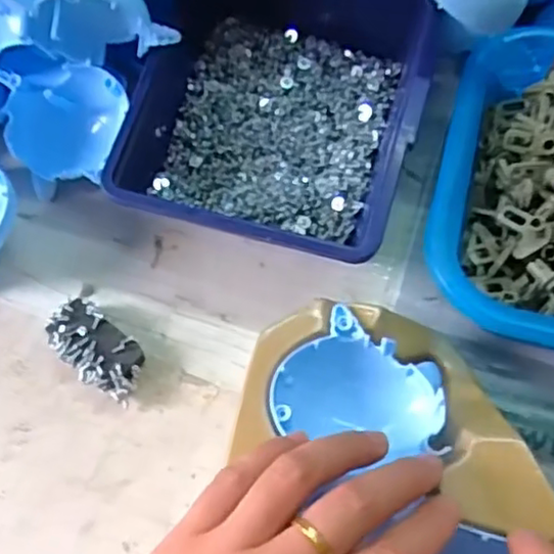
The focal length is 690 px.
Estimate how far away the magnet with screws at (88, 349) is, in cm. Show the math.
Edges: (54, 312), (134, 387)
Real span ≈ 5.7 cm
Apparent span = √((134 − 54)² + (387 − 312)²) = 110 px
Depth = focal length × real span ÷ apparent span = 690 × 5.7 ÷ 110 = 35.8 cm
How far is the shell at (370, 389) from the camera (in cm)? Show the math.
Edges: (335, 303), (391, 462)
Real span ≈ 7.4 cm
Apparent span = √((391 − 335)² + (462 − 303)²) = 169 px
Depth = focal length × real span ÷ apparent span = 690 × 7.4 ÷ 169 = 30.2 cm
